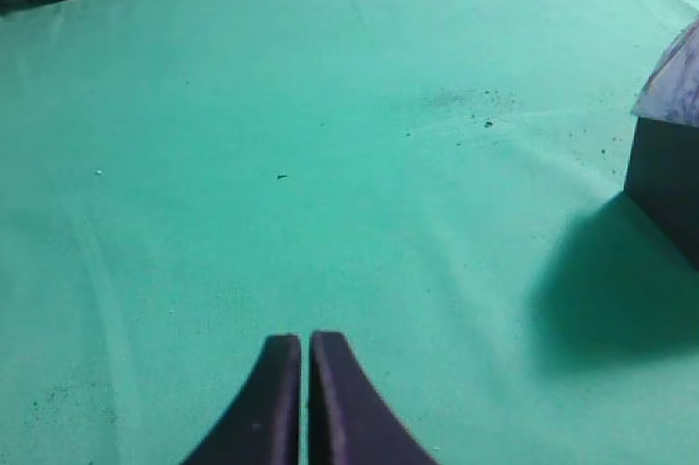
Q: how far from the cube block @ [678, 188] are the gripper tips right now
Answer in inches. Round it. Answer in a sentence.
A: The cube block @ [678, 188] is 10 inches away.
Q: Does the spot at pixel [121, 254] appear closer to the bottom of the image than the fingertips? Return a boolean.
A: False.
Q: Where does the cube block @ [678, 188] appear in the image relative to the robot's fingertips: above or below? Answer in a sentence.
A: In the image, the cube block @ [678, 188] is above the robot's fingertips.
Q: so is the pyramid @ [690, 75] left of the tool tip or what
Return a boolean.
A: false
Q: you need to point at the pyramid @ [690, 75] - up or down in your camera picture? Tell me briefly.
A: Up, toward the pyramid @ [690, 75].
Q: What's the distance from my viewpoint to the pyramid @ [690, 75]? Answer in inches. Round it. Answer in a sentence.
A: Its depth is about 10 inches.
